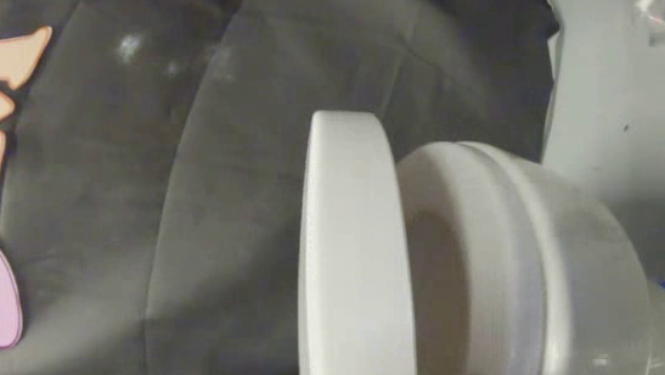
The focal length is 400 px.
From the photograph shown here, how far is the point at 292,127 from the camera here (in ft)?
2.307

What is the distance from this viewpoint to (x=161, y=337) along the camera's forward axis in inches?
25.54

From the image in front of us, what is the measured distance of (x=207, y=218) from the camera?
0.676 metres

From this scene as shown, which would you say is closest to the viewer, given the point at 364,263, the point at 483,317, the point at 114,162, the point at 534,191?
the point at 364,263

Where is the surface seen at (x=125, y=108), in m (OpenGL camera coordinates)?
(-0.387, 0.182, -0.652)

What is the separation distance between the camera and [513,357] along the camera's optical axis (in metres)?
0.141

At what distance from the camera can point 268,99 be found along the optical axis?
0.699 m

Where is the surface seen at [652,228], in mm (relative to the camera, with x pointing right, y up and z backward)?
(435, -44, -420)

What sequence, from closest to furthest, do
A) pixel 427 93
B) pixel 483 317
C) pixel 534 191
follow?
pixel 483 317 < pixel 534 191 < pixel 427 93

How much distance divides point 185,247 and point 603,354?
65.7cm

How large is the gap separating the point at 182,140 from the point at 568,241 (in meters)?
0.650

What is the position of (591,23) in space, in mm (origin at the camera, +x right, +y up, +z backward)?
(489, 432, -645)

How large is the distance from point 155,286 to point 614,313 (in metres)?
0.698

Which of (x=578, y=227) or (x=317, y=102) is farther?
(x=317, y=102)

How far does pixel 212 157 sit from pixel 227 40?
0.253 metres

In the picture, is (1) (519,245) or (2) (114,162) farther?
(2) (114,162)

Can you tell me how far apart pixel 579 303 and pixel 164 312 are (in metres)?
0.690

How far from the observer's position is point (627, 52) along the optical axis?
1.760ft

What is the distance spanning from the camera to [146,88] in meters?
0.660

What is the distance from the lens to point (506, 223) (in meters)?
0.173

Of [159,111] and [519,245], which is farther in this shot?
[159,111]

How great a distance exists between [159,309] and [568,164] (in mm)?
799

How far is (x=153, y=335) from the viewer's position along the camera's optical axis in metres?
0.647
